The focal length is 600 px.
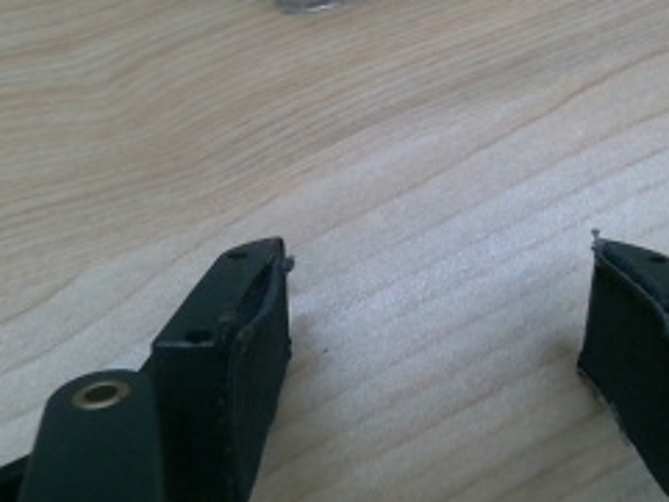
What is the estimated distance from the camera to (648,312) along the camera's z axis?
2.93 inches

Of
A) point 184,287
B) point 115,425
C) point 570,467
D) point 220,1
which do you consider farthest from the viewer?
point 220,1

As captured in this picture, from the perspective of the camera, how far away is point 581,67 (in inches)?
5.43

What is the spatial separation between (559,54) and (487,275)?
63 mm

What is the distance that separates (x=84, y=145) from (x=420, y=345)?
0.279ft

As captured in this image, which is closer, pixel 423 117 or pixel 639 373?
pixel 639 373

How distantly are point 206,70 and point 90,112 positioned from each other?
0.091ft

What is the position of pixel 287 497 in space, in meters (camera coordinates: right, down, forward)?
(-0.008, 0.040, 0.099)

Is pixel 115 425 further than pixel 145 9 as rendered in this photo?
No

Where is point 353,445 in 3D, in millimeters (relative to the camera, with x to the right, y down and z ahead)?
(3, 33, 102)

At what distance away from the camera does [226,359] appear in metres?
0.070

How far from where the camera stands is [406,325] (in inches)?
4.37

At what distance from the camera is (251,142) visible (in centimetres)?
13.3

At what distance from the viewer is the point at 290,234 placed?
12.2 centimetres

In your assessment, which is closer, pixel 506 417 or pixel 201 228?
pixel 506 417

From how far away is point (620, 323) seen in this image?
0.081 m

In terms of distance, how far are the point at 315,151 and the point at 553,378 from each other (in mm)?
67

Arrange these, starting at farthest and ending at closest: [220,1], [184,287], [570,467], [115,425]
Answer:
[220,1], [184,287], [570,467], [115,425]

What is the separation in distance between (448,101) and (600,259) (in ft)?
0.207

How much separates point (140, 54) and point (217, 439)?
10.8 cm

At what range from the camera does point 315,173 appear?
0.128m

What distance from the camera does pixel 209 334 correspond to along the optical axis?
2.79 inches

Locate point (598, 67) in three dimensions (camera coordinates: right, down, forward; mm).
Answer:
(62, -43, 138)
